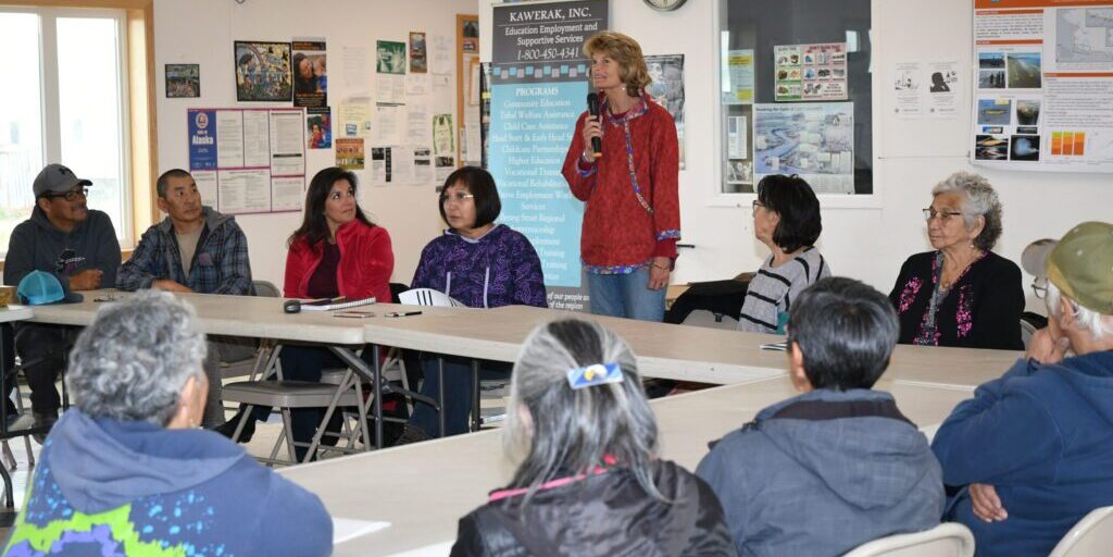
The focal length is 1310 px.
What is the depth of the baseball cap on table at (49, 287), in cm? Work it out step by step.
Opposite edges: (16, 296), (81, 296)
Actual size ~ 25.9 cm
Size in the image = 81 - 16 = 65 px
Depth = focal length * actual size / size in the image = 1310 * 25.9 / 65 = 522.0 cm
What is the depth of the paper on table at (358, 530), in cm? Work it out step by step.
Opposite edges: (333, 525), (390, 525)
Actual size ~ 9.4 cm
Size in the image = 390 - 333 = 57 px
Depth = focal length * actual size / size in the image = 1310 * 9.4 / 57 = 216.0 cm
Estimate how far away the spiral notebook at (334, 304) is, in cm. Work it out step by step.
Opposite edges: (300, 307), (377, 301)
Actual size ~ 29.1 cm
Size in the image = sqrt((377 - 300)**2 + (307 - 301)**2) = 77 px
Depth = focal length * actual size / size in the image = 1310 * 29.1 / 77 = 495.1 cm
